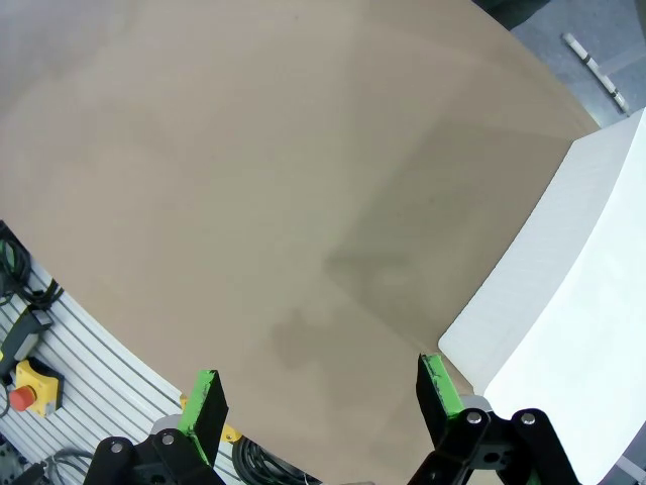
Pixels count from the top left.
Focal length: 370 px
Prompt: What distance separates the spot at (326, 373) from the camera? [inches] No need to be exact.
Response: 15

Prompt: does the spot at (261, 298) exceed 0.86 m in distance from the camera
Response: no

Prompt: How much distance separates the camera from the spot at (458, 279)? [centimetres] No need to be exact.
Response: 38

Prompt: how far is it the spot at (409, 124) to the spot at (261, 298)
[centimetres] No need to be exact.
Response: 24

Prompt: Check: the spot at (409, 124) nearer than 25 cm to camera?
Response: no

